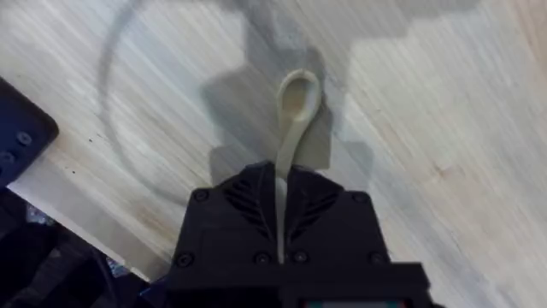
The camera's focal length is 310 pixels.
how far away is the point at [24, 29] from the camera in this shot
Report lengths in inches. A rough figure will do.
7 in.

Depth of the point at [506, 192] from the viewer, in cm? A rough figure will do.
22 cm.

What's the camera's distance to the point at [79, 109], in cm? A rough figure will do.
19 cm.

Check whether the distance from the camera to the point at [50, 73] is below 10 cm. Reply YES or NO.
NO.

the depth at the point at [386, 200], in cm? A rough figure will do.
22 cm.

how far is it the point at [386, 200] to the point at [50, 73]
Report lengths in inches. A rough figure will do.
9 in.

